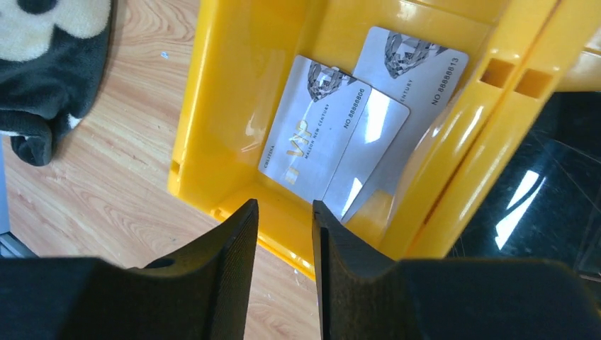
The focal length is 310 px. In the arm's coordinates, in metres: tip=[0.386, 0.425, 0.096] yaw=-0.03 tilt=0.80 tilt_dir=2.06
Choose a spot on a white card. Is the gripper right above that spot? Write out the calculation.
White card: at (324, 97)
Going straight down, the gripper lands at: (329, 183)
Gap right in the picture ≈ -0.004 m
Gap up in the picture ≈ 0.054 m
Picture right, in the arm's axes = (cos(yaw), sin(yaw)) = (cos(-0.03), sin(-0.03)) = (1.000, -0.030)
Picture up, in the arm's axes = (-sin(yaw), cos(yaw)) = (0.030, 1.000)
Move = gap right * picture right + gap up * picture up = -0.004 * (1.000, -0.030) + 0.054 * (0.030, 1.000) = (-0.002, 0.054) m
Target = tip + move = (0.386, 0.425) + (-0.002, 0.054) = (0.384, 0.479) m
Distance to move = sqrt((-0.002)^2 + 0.054^2) = 0.054 m
Lined up (within 0.02 m)? 0.054 >= 0.02, so no
